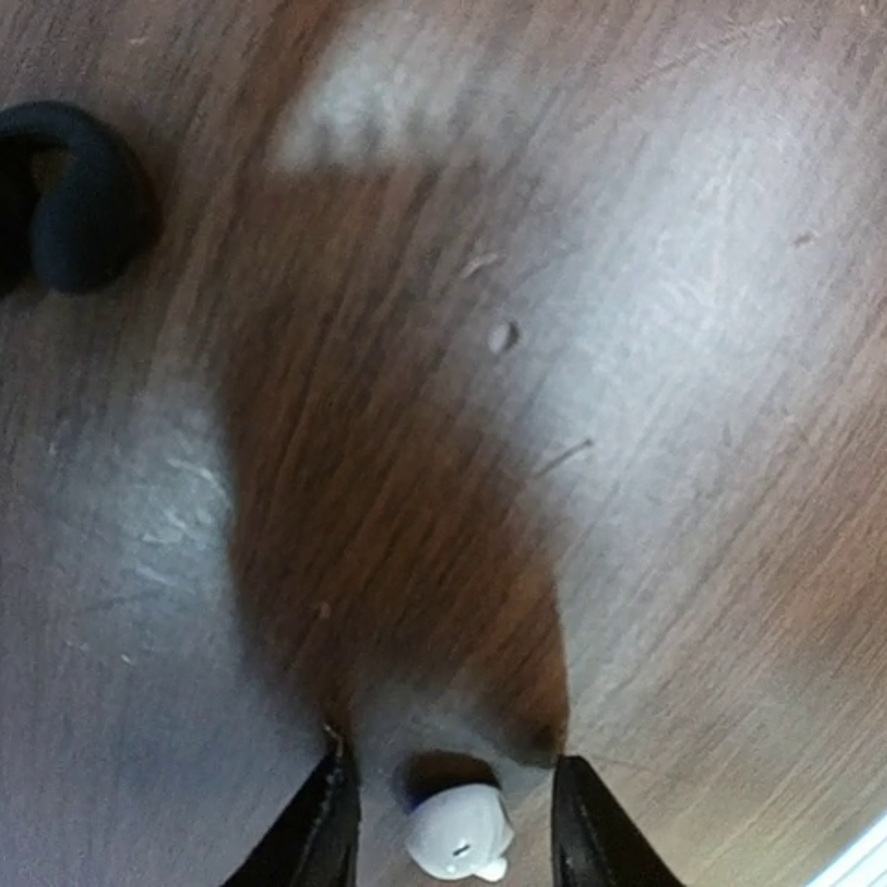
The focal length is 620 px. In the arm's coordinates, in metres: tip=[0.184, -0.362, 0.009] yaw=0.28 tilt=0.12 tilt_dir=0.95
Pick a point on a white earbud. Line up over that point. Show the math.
White earbud: pixel (457, 832)
Going straight down, the gripper lands at: (454, 785)
Gap right in the image ≈ 0.000 m
Gap up in the image ≈ -0.004 m
Image right, in the arm's axes = (cos(yaw), sin(yaw)) = (cos(0.28), sin(0.28)) = (0.961, 0.276)
Image up, in the arm's axes = (-sin(yaw), cos(yaw)) = (-0.276, 0.961)
Move = gap right × image right + gap up × image up = 0.000 × (0.961, 0.276) + (-0.004) × (-0.276, 0.961) = (0.001, -0.004) m
New position = tip + move = (0.184, -0.362) + (0.001, -0.004) = (0.185, -0.366) m
Length of the move = √(0.001² + (-0.004)²) = 0.004 m
Already lined up (within 0.02 m)? 0.004 < 0.02, so yes
